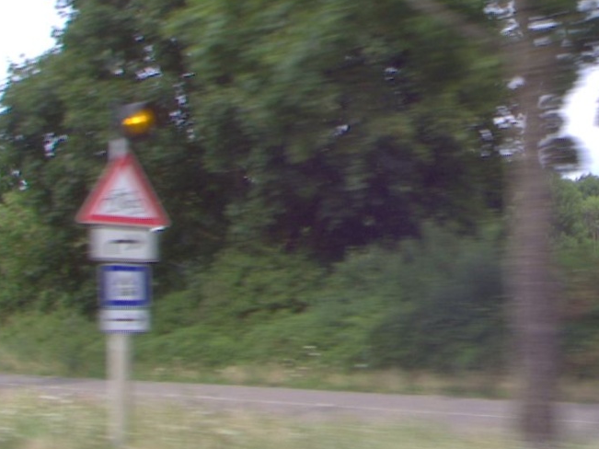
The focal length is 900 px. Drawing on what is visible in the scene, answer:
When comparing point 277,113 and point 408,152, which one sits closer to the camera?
point 277,113

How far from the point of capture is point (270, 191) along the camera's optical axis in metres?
18.0

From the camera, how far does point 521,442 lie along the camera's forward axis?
7.09 m

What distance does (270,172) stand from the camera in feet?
57.2

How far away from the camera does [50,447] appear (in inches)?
380

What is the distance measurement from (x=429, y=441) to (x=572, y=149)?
4.37 meters

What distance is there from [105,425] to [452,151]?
9.93m

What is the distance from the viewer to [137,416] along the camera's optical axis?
11.1 m

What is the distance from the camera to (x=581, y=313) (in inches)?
534

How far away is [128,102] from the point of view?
60.7 feet

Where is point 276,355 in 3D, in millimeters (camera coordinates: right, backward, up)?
(-393, -17202, -2358)

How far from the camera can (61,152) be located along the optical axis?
1948 cm

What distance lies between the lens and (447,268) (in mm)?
16113

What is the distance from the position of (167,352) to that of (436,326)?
6648mm

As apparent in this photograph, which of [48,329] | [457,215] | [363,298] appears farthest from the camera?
[48,329]

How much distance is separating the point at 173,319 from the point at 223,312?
6.21ft

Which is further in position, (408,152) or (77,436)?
(408,152)

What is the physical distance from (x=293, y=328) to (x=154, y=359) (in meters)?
3.78

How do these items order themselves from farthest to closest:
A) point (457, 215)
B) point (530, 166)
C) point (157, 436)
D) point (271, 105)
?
point (457, 215)
point (271, 105)
point (157, 436)
point (530, 166)

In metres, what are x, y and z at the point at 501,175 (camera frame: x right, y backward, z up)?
(5.10, -22.53, 1.24)

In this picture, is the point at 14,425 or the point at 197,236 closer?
the point at 14,425

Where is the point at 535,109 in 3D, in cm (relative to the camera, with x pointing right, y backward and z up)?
(204, -771, 97)

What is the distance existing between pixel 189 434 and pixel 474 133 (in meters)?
13.6
